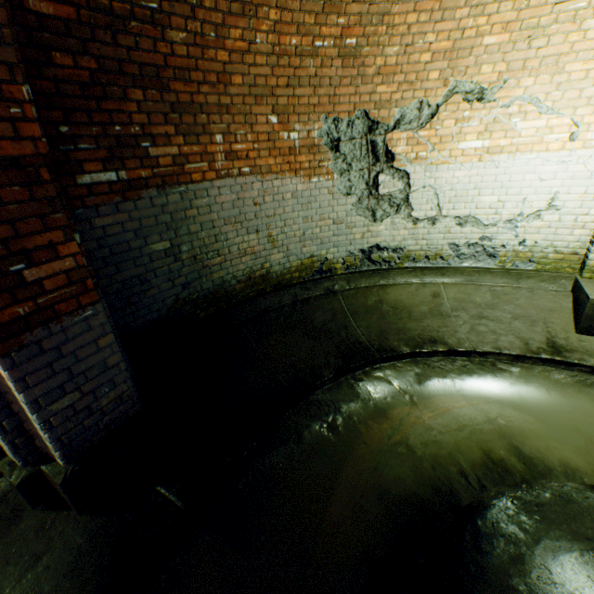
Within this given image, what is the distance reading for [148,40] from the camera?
255 centimetres

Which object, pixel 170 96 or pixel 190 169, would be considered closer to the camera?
pixel 170 96

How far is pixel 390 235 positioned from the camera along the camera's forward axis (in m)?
4.79

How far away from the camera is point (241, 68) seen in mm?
3164

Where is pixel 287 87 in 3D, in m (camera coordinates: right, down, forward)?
(-0.12, -2.49, 3.53)

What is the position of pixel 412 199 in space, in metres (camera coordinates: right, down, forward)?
(1.76, -1.50, 4.54)

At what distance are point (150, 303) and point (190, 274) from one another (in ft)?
1.88

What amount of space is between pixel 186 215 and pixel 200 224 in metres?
0.19

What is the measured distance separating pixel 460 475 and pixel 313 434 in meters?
1.33

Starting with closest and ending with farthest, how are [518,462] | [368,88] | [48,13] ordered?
[48,13] < [518,462] < [368,88]

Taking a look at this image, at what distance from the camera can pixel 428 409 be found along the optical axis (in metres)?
3.20

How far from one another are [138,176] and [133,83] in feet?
2.54

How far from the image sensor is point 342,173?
429 centimetres

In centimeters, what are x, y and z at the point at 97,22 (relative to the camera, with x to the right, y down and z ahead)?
(-151, -208, 226)

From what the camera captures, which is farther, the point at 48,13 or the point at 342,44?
the point at 342,44

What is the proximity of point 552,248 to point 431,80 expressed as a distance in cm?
293

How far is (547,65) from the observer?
3477mm

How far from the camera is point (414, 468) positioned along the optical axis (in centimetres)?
263

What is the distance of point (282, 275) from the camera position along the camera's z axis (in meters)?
4.58

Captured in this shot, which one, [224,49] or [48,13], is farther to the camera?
[224,49]

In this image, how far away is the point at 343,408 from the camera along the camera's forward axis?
3291 mm

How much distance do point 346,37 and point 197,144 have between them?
2096mm

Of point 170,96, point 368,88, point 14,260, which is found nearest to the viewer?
point 14,260
